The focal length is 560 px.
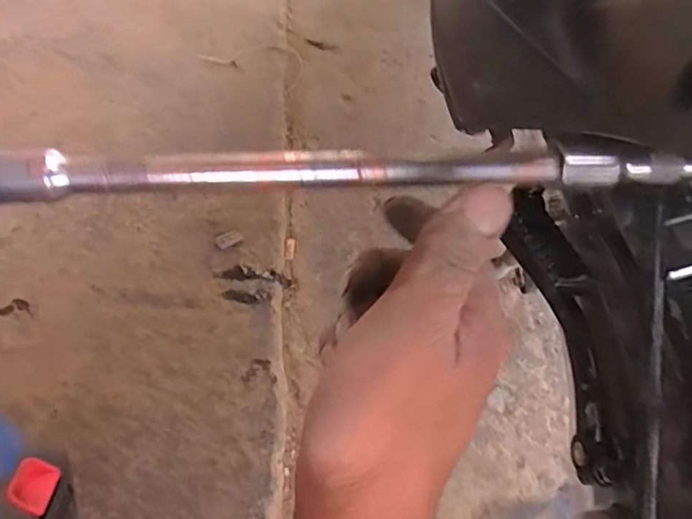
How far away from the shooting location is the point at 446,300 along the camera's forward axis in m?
0.187

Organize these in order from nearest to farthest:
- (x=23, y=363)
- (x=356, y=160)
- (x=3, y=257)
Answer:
(x=356, y=160) < (x=23, y=363) < (x=3, y=257)

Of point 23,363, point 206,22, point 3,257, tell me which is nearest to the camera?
point 23,363

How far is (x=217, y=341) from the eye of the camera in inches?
23.94

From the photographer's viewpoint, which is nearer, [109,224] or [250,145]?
[109,224]

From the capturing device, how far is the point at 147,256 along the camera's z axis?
2.197 ft

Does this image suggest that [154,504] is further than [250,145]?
No

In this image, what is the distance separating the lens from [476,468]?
558 mm

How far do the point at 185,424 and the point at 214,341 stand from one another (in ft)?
0.308

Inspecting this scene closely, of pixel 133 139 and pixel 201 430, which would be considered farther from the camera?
pixel 133 139

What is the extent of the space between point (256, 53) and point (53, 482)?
2.502 feet

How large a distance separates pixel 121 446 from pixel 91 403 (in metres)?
0.061

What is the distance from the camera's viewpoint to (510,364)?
619 millimetres

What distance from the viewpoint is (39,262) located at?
662mm

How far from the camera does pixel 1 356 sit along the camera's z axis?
0.586 m

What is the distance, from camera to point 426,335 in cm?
18.3

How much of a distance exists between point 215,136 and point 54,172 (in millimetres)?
595

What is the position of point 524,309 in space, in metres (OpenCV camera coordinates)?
(0.207, 0.059, 0.659)

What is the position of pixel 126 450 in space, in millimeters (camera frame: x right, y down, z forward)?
(-214, 186, 539)

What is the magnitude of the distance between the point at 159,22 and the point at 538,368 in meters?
0.776

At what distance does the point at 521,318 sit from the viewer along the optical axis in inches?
25.69

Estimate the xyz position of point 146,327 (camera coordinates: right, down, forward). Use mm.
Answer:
(-221, 75, 615)

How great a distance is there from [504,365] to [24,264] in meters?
0.572
